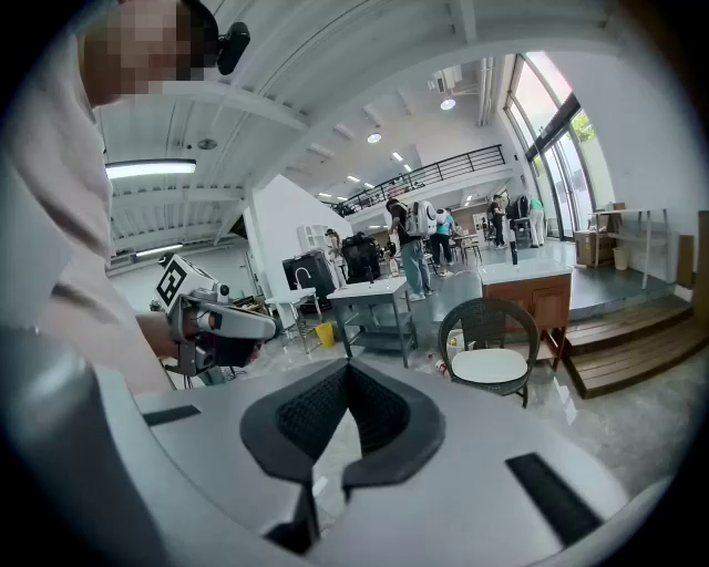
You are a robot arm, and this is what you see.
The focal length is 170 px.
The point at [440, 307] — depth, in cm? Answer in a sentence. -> The estimated depth of the point at [440, 307] from the camera is 189.6 cm.
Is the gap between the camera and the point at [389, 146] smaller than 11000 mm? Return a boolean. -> True
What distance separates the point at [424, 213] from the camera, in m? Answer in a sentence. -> The camera sees the point at [424, 213] at a depth of 1.913 m.
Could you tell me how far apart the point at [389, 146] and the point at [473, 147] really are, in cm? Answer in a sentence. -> The distance separating the point at [389, 146] and the point at [473, 147] is roughly 377.4 cm.
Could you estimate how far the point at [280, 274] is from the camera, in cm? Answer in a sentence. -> Measured from the camera, the point at [280, 274] is 299.9 cm away.
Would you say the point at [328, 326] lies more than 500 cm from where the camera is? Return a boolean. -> False
